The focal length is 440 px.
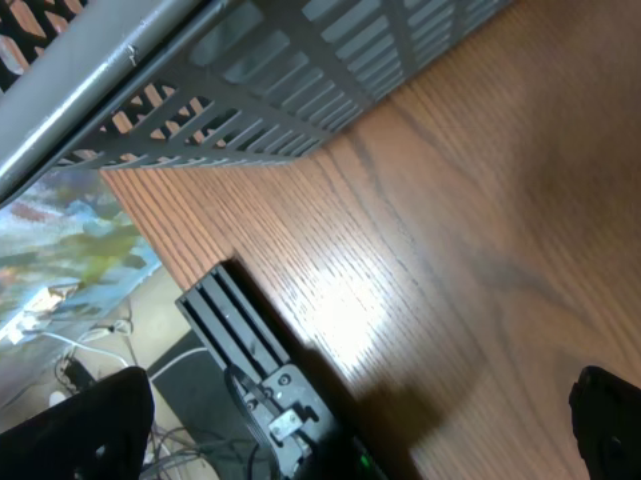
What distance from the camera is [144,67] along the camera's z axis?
105 millimetres

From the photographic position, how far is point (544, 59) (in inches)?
12.16

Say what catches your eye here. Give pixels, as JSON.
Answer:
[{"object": "grey mesh basket", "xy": [262, 80]}]

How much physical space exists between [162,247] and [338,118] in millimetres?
217

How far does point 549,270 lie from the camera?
316 millimetres

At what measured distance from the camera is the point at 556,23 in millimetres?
305

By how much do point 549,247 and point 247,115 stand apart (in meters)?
0.247

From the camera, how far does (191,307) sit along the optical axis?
1.228ft

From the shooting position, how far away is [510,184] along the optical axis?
321 millimetres

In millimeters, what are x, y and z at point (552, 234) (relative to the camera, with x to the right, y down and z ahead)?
(176, -5, 314)

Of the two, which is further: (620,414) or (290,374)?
(290,374)

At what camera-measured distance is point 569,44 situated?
30.4 centimetres

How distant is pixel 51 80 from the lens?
102 millimetres

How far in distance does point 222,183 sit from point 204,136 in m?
0.198

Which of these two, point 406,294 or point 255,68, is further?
point 406,294

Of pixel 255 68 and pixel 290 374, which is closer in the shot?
pixel 255 68

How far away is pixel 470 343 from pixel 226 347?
198 millimetres

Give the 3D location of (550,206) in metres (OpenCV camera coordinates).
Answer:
(0.174, -0.026, 0.313)
